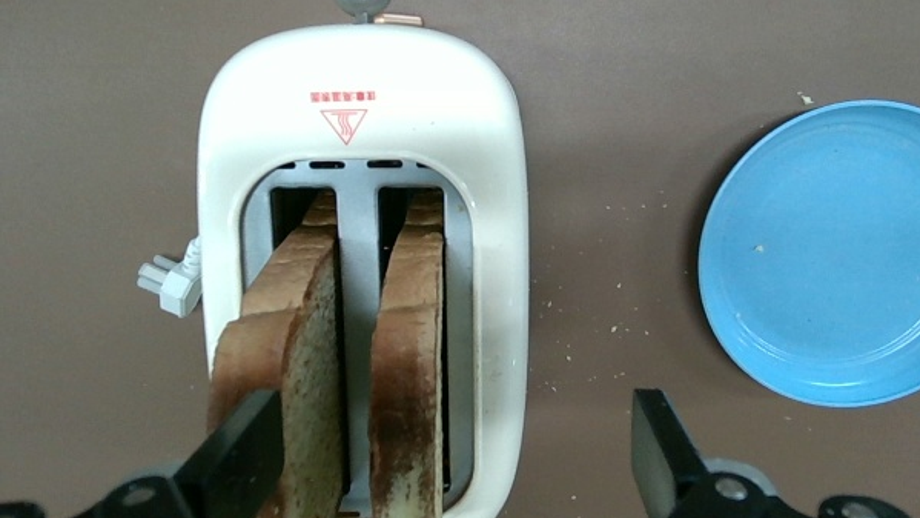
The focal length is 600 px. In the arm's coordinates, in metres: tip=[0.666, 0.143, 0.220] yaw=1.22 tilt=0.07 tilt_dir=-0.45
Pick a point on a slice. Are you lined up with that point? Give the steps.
Slice: pixel (404, 408)
Going straight down, the gripper lands at: (472, 310)
Error right in the picture ≈ -0.015 m
Error up in the picture ≈ 0.001 m
Picture right, in the arm's axes = (cos(yaw), sin(yaw)) = (cos(1.22), sin(1.22)) = (0.344, 0.939)
Picture up, in the arm's axes = (-sin(yaw), cos(yaw)) = (-0.939, 0.344)
Move = error right * picture right + error up * picture up = -0.015 * (0.344, 0.939) + 0.001 * (-0.939, 0.344) = (-0.006, -0.014) m
Goal = tip + move = (0.666, 0.143) + (-0.006, -0.014) = (0.660, 0.129) m
Length of the move = sqrt((-0.006)^2 + (-0.014)^2) = 0.015 m
Lined up (within 0.02 m)? 0.015 < 0.02, so yes
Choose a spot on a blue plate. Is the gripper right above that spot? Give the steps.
Blue plate: pixel (840, 246)
Going straight down, the gripper lands at: (472, 310)
Error right in the picture ≈ 0.233 m
Error up in the picture ≈ -0.023 m, ignoring height (the point only appears above the landing spot because of the viewpoint)
Picture right, in the arm's axes = (cos(yaw), sin(yaw)) = (cos(1.22), sin(1.22)) = (0.344, 0.939)
Picture up, in the arm's axes = (-sin(yaw), cos(yaw)) = (-0.939, 0.344)
Move = error right * picture right + error up * picture up = 0.233 * (0.344, 0.939) + (-0.023) * (-0.939, 0.344) = (0.102, 0.211) m
Goal = tip + move = (0.666, 0.143) + (0.102, 0.211) = (0.768, 0.354) m
Length of the move = sqrt(0.102^2 + 0.211^2) = 0.234 m
Lined up (within 0.02 m)? 0.234 >= 0.02, so no
